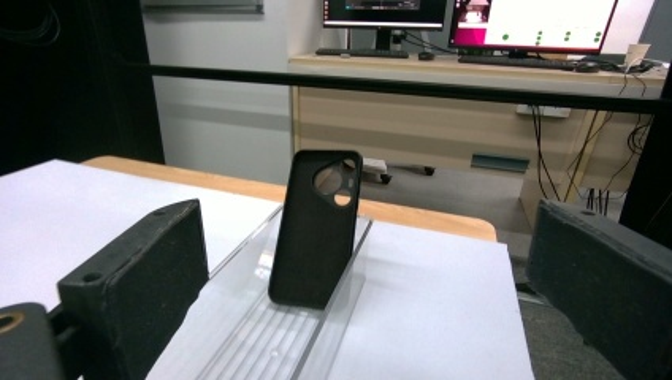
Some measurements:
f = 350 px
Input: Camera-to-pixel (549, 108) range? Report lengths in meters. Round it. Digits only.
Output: 1.2
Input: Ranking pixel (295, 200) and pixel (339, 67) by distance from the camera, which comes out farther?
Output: pixel (339, 67)
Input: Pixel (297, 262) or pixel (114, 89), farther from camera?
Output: pixel (114, 89)
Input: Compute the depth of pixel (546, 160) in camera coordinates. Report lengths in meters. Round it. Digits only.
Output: 1.3
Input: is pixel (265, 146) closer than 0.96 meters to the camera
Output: No
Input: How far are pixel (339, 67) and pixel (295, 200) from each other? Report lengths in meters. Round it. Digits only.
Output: 1.2
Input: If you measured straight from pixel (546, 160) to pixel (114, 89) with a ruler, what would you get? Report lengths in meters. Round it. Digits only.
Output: 1.8
